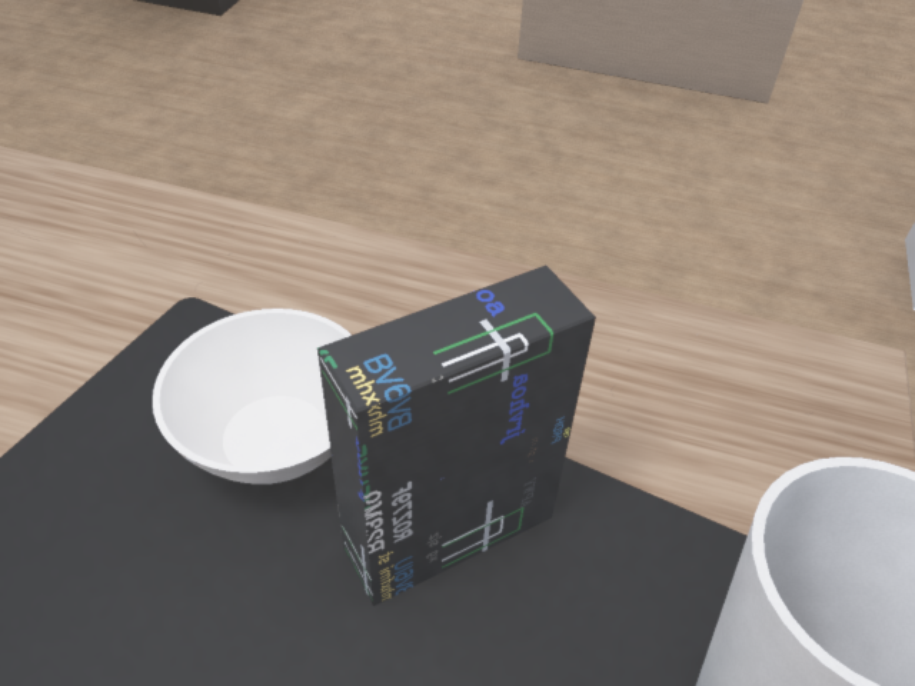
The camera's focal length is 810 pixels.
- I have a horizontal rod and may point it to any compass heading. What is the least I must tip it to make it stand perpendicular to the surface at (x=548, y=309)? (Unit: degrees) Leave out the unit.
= 90
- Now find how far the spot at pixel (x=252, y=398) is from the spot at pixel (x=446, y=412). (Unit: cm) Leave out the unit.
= 15.1
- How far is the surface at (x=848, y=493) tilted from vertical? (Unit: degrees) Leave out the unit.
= 6
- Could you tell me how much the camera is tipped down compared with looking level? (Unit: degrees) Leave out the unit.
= 46
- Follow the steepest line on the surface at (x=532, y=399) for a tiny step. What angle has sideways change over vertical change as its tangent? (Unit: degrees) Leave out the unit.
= 0
